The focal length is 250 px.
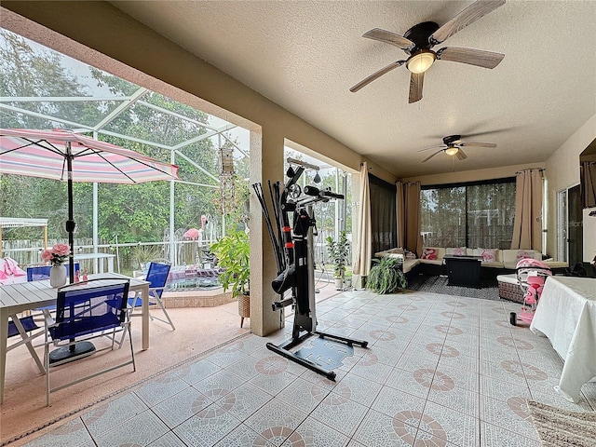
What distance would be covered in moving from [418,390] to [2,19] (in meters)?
3.45

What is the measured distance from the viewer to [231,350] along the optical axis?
2494mm

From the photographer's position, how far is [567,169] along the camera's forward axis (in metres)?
4.21

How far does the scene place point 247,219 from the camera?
10.3 feet

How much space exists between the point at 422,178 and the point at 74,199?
8821mm

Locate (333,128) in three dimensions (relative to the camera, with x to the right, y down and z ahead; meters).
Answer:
(0.53, -1.41, 3.71)

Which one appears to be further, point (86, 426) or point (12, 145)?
point (12, 145)

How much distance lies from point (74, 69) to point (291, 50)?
3.98m

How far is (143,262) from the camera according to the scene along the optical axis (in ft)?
18.1

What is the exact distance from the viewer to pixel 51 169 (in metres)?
2.88

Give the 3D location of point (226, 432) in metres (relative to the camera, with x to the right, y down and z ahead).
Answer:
(-0.42, 1.24, 1.50)

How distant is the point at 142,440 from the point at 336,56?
9.85ft

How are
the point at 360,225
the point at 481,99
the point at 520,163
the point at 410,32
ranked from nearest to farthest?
the point at 410,32 → the point at 481,99 → the point at 360,225 → the point at 520,163

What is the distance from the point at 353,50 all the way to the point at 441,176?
6.05 m

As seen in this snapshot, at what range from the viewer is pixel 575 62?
222 cm

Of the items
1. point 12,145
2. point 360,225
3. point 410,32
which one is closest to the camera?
point 410,32

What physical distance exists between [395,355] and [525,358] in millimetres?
1165

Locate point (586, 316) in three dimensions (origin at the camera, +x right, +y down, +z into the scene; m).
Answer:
(2.00, 0.64, 1.74)

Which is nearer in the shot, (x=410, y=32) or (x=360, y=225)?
(x=410, y=32)

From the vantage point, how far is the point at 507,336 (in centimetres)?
279

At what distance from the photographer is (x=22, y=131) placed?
1.98 m

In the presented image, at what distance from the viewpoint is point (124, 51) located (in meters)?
1.72

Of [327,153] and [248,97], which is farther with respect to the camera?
[327,153]
